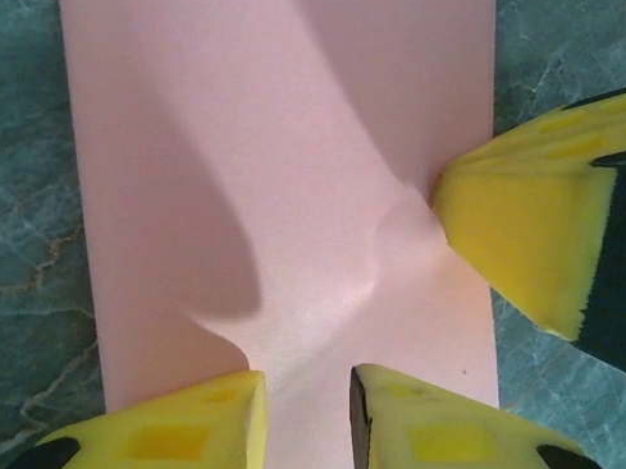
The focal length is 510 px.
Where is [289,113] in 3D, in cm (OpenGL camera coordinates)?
(-0.4, 2.3, -9.5)

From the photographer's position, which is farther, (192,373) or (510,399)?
(510,399)

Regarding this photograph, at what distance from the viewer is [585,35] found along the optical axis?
134mm

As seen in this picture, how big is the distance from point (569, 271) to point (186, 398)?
6.9 centimetres

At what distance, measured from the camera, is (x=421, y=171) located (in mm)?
115

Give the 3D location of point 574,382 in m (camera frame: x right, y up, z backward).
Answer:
(0.083, -0.047, -0.165)

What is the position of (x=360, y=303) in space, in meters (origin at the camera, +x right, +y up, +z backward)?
(0.010, -0.015, -0.113)

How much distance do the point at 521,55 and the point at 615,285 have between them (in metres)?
0.06

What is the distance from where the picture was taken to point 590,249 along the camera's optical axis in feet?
0.29

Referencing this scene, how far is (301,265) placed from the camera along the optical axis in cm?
10.4

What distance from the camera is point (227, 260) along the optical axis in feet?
0.31

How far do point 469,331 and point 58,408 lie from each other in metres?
0.10

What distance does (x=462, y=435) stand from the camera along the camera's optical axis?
0.07 metres

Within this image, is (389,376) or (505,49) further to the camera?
(505,49)

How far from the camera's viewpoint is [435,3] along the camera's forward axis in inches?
4.22

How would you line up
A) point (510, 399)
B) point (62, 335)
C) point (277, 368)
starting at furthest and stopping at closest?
point (510, 399) → point (277, 368) → point (62, 335)

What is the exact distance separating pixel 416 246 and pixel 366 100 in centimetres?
3.6

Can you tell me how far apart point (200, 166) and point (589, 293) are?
0.07 m

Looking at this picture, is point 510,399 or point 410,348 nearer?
point 410,348

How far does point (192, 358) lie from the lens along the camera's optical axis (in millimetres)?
96

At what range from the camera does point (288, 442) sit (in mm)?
112

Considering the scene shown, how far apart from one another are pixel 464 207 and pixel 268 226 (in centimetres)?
4.3

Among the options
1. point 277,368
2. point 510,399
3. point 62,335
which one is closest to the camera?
point 62,335
